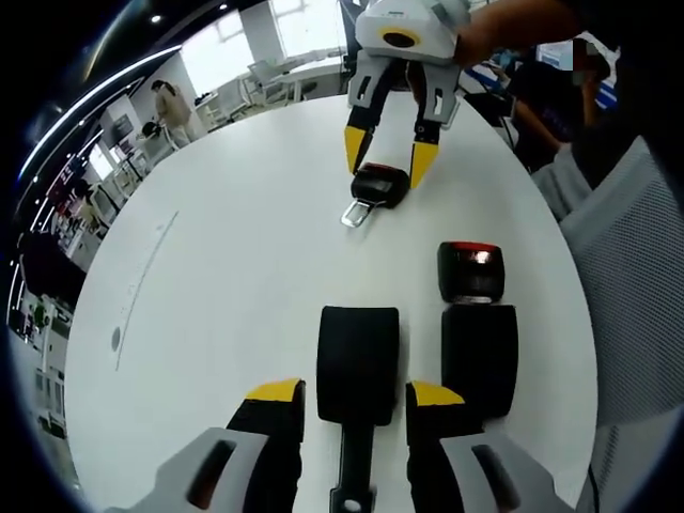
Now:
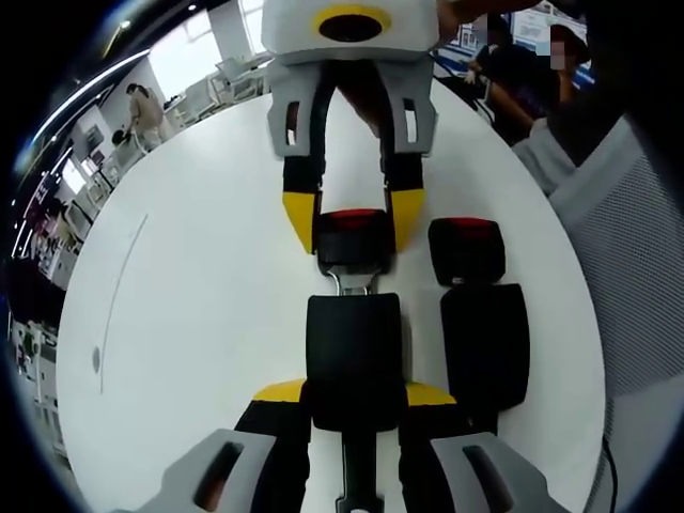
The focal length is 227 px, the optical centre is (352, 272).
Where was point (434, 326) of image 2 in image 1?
[434, 337]
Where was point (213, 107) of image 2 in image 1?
[244, 107]
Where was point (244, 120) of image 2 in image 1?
[279, 124]
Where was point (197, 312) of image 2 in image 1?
[223, 303]
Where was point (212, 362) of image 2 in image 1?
[232, 348]
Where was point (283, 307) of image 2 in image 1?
[303, 306]
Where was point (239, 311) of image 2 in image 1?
[263, 306]
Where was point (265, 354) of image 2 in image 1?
[282, 346]
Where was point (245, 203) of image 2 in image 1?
[275, 208]
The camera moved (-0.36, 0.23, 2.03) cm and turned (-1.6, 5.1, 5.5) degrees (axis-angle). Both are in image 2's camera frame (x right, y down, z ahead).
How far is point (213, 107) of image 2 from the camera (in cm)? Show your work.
Same point in image 1: (244, 107)
Lens distortion: too large to triangulate
Depth by eye: about 196.5 cm
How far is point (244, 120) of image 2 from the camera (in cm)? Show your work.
Same point in image 1: (279, 124)
Lens distortion: too large to triangulate
Depth by eye: about 34.9 cm
